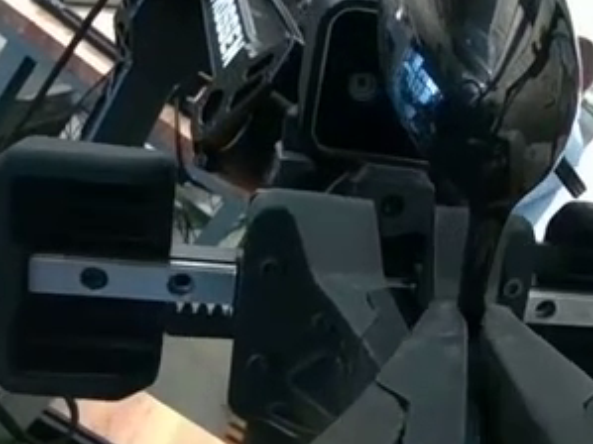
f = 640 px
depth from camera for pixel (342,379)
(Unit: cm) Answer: It's roughly 14.8 cm from the lens.
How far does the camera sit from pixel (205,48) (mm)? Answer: It's about 510 mm away.
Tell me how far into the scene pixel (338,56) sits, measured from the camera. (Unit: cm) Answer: About 19.3 cm from the camera.
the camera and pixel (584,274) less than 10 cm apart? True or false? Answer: False.
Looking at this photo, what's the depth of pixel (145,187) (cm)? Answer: I'd say 17.3 cm.
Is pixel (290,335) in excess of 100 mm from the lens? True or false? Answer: True.
